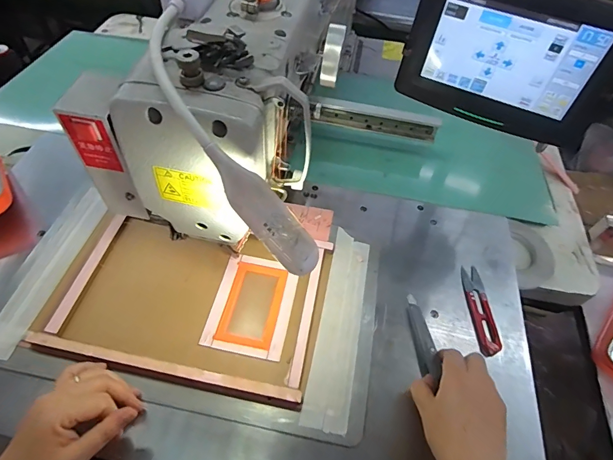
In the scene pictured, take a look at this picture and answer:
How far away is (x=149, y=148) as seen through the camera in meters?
0.291

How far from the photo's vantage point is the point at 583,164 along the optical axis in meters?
1.135

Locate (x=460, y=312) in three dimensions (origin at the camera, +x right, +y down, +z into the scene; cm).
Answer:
(19.3, 10.4, 47.2)

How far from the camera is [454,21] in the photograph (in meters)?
0.386

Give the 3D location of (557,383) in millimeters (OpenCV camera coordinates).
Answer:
(539, 330, 810)

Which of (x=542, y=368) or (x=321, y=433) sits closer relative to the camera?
(x=321, y=433)

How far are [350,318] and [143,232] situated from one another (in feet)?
0.965

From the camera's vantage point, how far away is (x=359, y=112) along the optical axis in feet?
2.036

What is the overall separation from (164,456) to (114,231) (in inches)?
11.05

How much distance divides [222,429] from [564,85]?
48.5 centimetres

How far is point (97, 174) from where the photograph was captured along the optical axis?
0.333 m

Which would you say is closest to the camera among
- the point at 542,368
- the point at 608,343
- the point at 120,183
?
the point at 120,183

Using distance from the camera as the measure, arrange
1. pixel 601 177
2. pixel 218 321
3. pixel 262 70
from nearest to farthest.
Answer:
pixel 262 70 < pixel 218 321 < pixel 601 177

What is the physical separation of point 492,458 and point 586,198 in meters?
1.011

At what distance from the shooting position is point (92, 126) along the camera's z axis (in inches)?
11.20

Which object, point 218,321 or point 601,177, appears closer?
point 218,321

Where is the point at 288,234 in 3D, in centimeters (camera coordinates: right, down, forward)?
(-1.3, 0.4, 28.3)

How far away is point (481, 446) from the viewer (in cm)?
32.0

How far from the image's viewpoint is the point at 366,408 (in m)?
0.394

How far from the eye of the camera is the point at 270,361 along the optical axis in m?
0.417

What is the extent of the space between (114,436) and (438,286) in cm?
39.2

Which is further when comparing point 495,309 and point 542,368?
point 542,368

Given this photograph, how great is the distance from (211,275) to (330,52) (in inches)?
11.92
